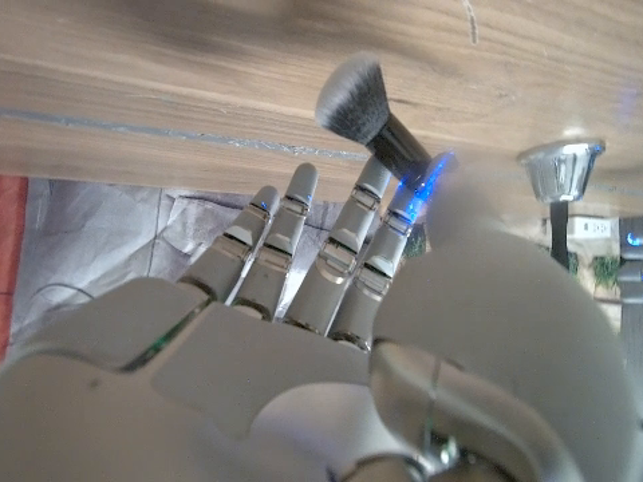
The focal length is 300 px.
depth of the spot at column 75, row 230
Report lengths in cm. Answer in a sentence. From the viewpoint of this photo, the spot at column 75, row 230 is 49.5 cm away.
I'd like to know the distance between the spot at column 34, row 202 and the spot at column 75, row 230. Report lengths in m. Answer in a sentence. The distance from the spot at column 34, row 202 to the spot at column 75, row 230 is 0.071 m.
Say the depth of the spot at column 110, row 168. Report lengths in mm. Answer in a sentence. The spot at column 110, row 168 sits 420 mm from the camera.
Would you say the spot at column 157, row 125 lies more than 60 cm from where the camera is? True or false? False
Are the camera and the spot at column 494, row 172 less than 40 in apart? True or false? True
